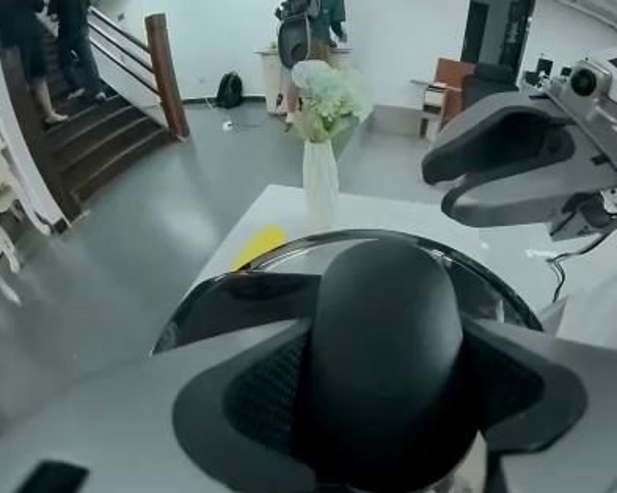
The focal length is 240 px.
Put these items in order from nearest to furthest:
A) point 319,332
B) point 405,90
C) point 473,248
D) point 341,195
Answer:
point 319,332 → point 473,248 → point 341,195 → point 405,90

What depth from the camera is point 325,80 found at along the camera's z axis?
289 mm

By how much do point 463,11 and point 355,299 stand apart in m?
3.199

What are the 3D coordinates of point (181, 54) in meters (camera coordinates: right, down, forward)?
(-2.164, -2.741, 2.919)

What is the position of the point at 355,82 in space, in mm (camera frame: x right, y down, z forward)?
(60, -252, 308)

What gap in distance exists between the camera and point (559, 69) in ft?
6.761

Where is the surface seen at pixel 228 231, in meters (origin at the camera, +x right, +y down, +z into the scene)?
(-0.482, -0.081, 1.473)

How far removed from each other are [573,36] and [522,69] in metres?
1.367

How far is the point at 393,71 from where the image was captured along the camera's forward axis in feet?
7.168

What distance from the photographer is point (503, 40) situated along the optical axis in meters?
2.502

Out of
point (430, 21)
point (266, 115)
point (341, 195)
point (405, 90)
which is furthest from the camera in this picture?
point (266, 115)

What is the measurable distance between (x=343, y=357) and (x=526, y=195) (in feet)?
0.380

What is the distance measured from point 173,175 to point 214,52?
2241mm

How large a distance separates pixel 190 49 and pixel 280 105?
6.457 ft

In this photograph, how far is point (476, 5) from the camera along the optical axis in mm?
2286

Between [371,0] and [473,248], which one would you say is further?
[371,0]

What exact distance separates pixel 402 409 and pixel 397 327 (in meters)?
0.031

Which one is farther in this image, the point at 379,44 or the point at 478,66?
the point at 379,44

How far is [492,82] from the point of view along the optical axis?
1268 millimetres

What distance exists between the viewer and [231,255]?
55.1cm

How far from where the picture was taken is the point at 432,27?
165.8 cm

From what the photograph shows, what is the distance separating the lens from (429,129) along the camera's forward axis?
218.3 cm

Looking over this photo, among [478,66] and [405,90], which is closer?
[478,66]
